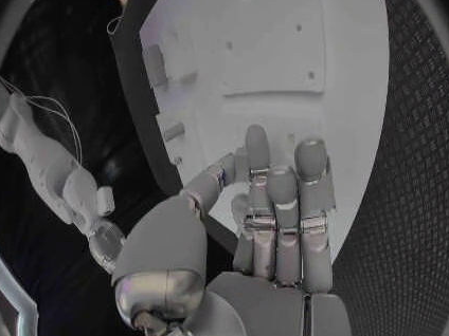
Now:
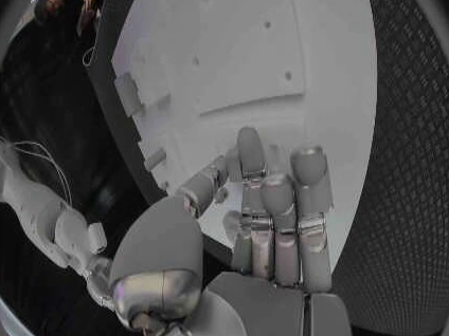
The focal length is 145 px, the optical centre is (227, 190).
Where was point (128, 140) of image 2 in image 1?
[145, 112]
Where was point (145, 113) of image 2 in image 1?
[168, 87]
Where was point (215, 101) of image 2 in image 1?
[241, 86]
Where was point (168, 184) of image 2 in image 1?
[182, 160]
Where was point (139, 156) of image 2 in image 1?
[155, 129]
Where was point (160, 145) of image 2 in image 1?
[180, 119]
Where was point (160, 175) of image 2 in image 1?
[175, 149]
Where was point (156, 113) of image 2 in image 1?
[180, 88]
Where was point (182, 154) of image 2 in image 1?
[201, 132]
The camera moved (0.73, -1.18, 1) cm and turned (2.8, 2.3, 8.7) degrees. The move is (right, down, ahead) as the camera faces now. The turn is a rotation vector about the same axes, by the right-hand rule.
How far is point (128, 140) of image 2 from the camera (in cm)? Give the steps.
Same point in image 1: (145, 112)
Lens distortion: too large to triangulate
Depth by eye ~ 36.4 cm
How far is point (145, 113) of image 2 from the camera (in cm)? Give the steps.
Same point in image 1: (168, 87)
Lens distortion: too large to triangulate
Depth by eye ~ 21.9 cm
